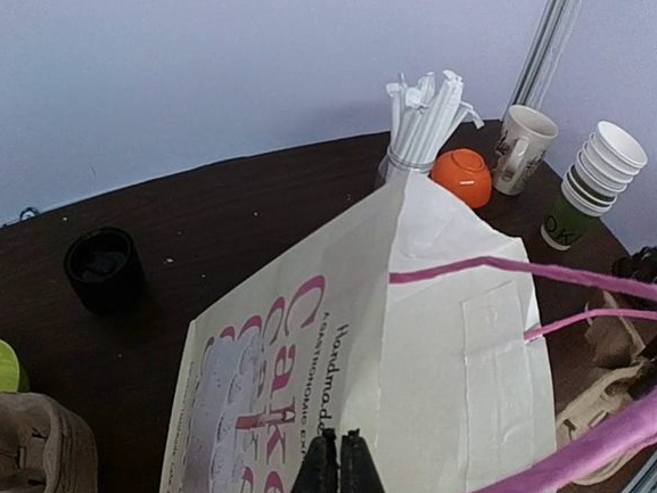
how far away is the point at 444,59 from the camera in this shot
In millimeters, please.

637 millimeters

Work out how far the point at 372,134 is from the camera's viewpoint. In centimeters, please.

69.3 centimeters

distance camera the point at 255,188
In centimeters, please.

57.2 centimeters

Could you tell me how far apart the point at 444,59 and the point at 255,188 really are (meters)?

0.423 meters

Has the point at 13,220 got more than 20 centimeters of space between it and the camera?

Yes

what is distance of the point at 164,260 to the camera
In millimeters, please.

473 millimeters

